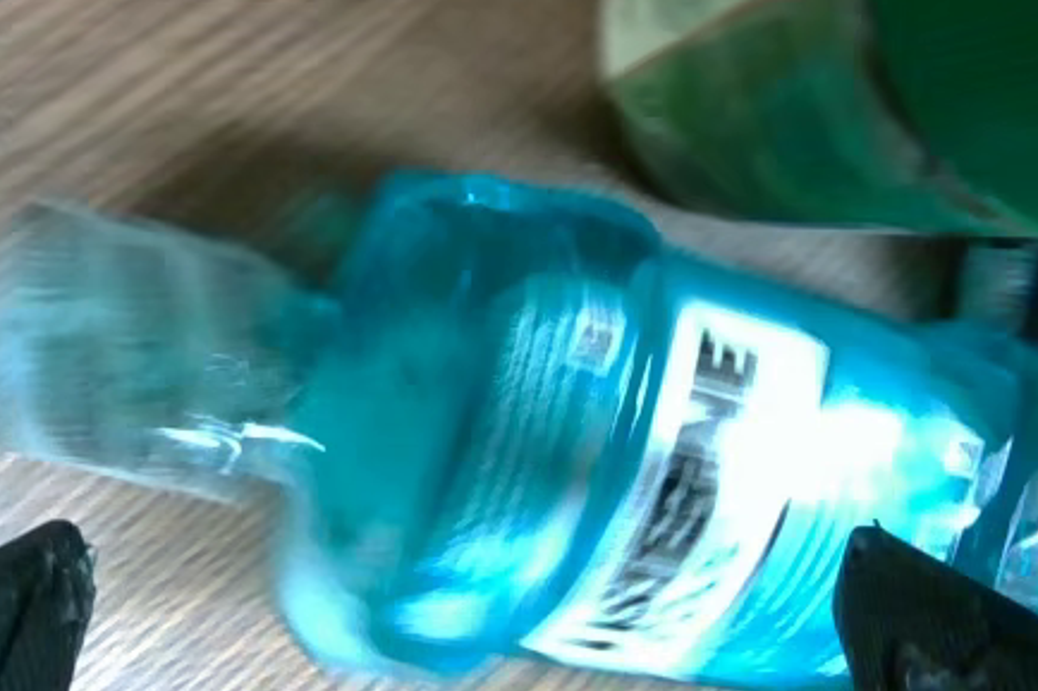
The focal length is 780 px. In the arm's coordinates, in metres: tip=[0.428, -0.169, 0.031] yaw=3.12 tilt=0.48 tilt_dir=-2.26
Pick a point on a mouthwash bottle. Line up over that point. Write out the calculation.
Mouthwash bottle: at (584, 433)
Where the gripper would land: (460, 559)
Error right in the picture ≈ 0.015 m
Error up in the picture ≈ 0.015 m
Picture right, in the arm's axes = (cos(yaw), sin(yaw)) = (cos(3.12), sin(3.12)) = (-1.000, 0.022)
Picture up, in the arm's axes = (-sin(yaw), cos(yaw)) = (-0.022, -1.000)
Move = error right * picture right + error up * picture up = 0.015 * (-1.000, 0.022) + 0.015 * (-0.022, -1.000) = (-0.015, -0.015) m
Goal = tip + move = (0.428, -0.169) + (-0.015, -0.015) = (0.413, -0.184) m
Distance to move = sqrt((-0.015)^2 + (-0.015)^2) = 0.021 m
Lined up already (within 0.02 m)? 0.021 >= 0.02, so no
